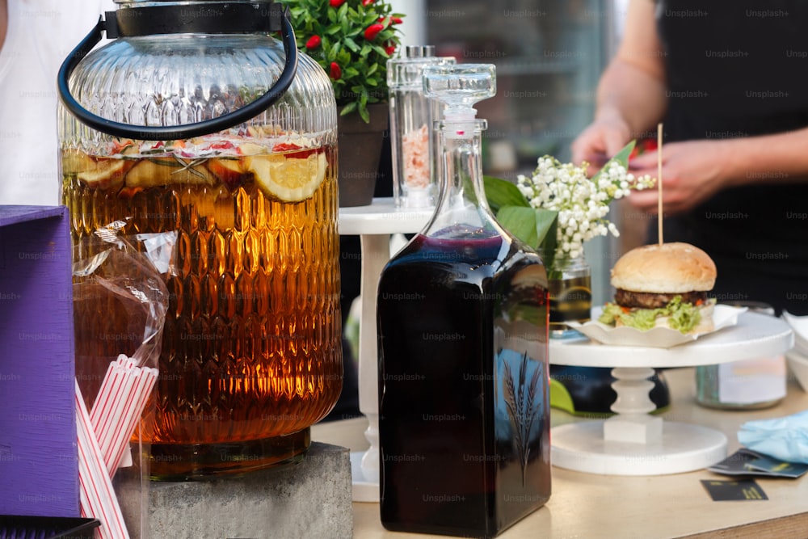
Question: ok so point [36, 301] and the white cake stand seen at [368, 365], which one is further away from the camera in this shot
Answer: The more distant is the white cake stand seen at [368, 365].

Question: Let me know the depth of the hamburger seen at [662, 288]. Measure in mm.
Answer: The depth is 1530 mm.

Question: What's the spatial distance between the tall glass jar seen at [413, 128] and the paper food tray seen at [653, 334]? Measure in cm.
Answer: ~28.9 cm

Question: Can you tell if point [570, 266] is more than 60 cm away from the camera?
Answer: Yes.

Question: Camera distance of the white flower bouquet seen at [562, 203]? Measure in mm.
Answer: That's 1528 mm.

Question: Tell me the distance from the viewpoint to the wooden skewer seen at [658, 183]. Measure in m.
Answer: Maybe 1.475 m.

